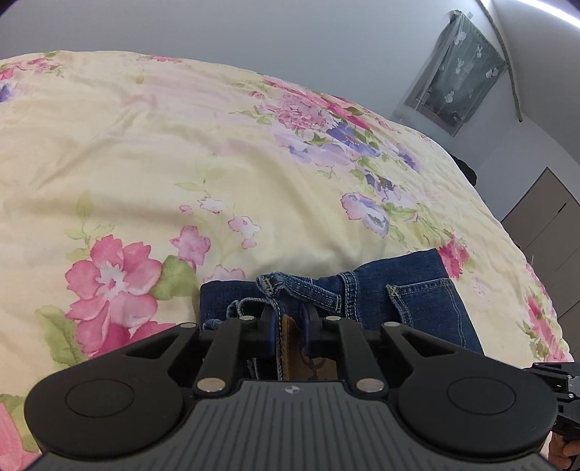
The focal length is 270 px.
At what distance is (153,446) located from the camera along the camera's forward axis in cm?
3.7

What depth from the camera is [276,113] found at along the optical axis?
0.414m

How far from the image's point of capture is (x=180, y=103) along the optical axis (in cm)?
32.1

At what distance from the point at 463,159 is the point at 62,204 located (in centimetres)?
314.6

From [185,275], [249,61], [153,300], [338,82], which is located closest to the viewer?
[153,300]

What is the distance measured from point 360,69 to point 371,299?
1841mm

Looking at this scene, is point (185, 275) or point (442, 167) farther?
point (442, 167)

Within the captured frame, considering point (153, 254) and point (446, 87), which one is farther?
point (446, 87)

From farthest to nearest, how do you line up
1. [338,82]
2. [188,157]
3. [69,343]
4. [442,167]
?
[338,82] → [442,167] → [188,157] → [69,343]

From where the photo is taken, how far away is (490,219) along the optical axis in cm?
57.6

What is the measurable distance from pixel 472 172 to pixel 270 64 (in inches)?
76.67

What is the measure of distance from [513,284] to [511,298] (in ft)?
0.166

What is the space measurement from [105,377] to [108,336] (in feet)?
0.292

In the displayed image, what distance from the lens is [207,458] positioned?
37 mm

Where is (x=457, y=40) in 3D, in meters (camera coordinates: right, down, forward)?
(1.325, -1.608, 1.374)

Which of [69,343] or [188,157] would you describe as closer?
[69,343]

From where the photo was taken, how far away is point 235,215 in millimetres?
223

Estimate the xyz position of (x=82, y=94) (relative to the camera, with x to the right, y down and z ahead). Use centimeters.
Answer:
(-28.9, -20.5, 24.7)

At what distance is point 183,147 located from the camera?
0.255 meters

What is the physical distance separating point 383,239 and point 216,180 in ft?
0.608

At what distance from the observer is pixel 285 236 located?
23.0 centimetres

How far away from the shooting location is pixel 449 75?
163.5 centimetres

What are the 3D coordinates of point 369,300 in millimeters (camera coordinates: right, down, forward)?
(54, 40, 178)
